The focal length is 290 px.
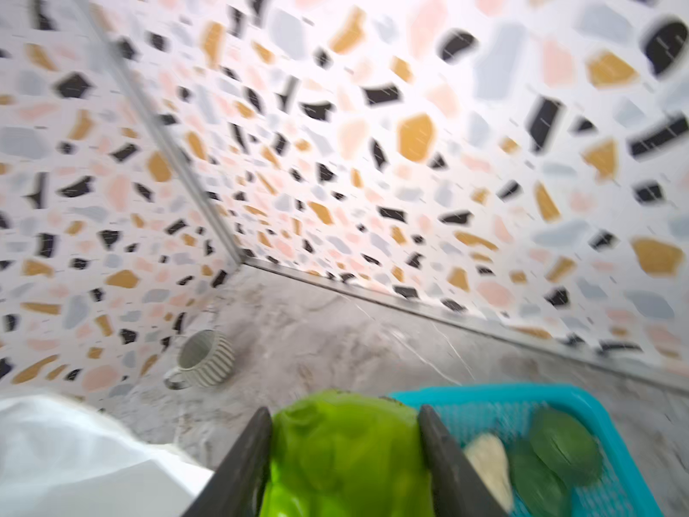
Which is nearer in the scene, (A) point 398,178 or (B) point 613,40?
(B) point 613,40

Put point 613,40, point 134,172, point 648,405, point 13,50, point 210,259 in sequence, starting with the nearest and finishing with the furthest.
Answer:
point 613,40
point 648,405
point 13,50
point 134,172
point 210,259

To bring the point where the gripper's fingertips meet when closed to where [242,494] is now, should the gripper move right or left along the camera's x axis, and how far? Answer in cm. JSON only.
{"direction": "left", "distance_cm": 2.2}

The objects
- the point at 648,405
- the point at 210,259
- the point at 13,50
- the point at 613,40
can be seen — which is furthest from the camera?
the point at 210,259

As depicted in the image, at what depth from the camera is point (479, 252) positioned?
474mm

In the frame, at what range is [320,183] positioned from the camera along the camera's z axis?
54.6 cm

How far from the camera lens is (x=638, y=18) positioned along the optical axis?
0.242 meters

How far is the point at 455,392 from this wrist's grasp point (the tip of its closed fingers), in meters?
0.334

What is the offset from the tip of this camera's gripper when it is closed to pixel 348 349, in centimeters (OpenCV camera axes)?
(0.8, 11.9, 48.2)

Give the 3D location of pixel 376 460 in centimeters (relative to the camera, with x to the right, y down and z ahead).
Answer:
(0.9, 5.1, 7.8)

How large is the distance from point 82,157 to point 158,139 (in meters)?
0.146

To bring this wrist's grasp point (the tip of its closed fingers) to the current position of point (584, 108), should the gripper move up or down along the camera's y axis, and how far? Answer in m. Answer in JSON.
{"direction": "up", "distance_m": 0.195}

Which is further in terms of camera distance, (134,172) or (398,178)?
(134,172)

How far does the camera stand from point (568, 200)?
36.0 centimetres

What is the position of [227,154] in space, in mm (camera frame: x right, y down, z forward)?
(-250, -208, 616)

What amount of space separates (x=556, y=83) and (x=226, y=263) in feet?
2.756

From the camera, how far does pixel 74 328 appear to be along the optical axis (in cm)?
59.9

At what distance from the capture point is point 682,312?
37.7 cm

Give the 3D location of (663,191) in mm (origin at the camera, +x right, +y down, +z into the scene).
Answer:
(341, -68, 308)

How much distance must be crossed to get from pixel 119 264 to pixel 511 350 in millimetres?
816

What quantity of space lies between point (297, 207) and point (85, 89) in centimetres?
44.9

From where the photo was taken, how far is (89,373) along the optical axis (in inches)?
24.92

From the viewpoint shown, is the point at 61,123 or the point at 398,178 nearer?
the point at 398,178

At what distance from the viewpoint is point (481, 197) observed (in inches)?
16.27

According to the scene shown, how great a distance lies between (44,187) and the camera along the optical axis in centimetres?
52.8

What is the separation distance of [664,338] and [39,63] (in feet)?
3.519

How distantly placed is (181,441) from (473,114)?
684mm
